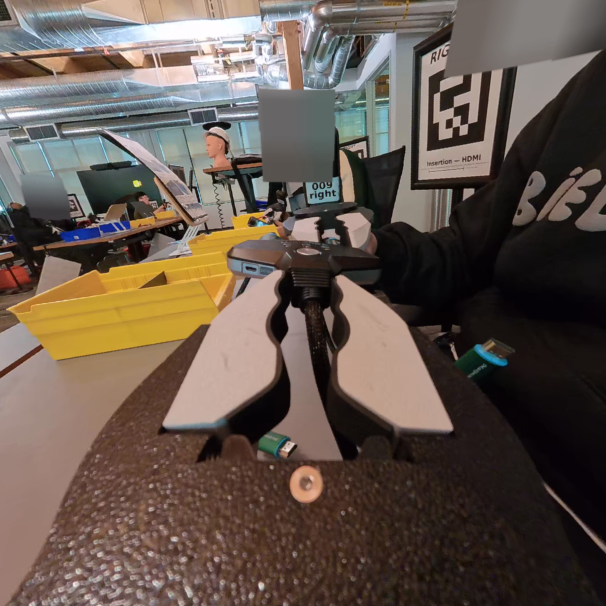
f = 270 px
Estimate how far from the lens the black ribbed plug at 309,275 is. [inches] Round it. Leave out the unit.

5

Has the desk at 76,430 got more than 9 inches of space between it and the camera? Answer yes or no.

yes

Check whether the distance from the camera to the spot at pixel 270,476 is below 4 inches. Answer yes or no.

yes

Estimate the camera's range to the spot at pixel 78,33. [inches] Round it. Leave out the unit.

105

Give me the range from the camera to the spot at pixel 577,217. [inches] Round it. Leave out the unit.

9

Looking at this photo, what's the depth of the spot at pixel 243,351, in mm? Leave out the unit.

83

